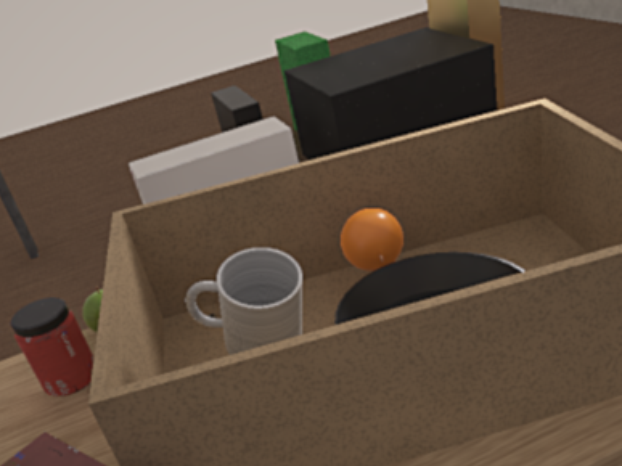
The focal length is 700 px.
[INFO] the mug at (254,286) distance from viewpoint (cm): 77
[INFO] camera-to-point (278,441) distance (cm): 62
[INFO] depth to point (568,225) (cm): 96
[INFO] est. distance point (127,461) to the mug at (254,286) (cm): 24
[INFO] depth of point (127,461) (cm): 60
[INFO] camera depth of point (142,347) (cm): 79
